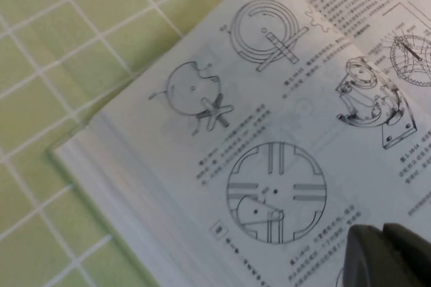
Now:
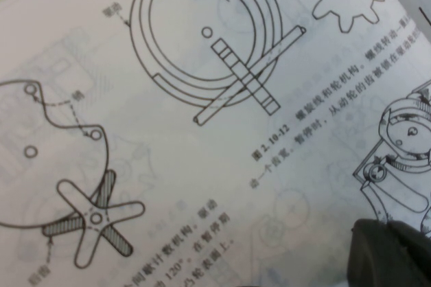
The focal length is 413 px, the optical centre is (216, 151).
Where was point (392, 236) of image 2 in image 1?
on the gripper
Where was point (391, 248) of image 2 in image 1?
on the gripper
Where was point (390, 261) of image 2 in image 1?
on the gripper
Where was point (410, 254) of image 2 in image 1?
on the gripper
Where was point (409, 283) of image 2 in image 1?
on the gripper
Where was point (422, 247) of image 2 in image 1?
on the gripper
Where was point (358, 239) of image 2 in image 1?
on the gripper
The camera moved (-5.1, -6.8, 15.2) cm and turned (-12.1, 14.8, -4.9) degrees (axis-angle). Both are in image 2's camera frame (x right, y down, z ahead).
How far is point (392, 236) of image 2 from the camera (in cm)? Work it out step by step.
Match in image 1: it moves with the camera, so can't triangulate
Depth ≈ 10.3 cm
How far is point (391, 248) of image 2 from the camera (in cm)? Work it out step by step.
Match in image 1: it moves with the camera, so can't triangulate
Depth ≈ 9.6 cm
